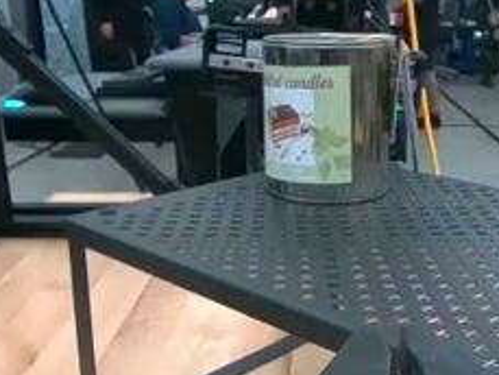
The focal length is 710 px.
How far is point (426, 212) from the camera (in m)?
0.40
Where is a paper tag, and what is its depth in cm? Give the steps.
Position in the image: (306, 88)
Edge pixels: (308, 66), (308, 182)
Apparent size = 182 - 66 = 116 px
Actual size: about 6.4 cm
Depth = focal length * actual size / apparent size = 710 * 6.4 / 116 = 39.2 cm
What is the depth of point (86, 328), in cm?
39.3
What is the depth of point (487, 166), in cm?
428.9
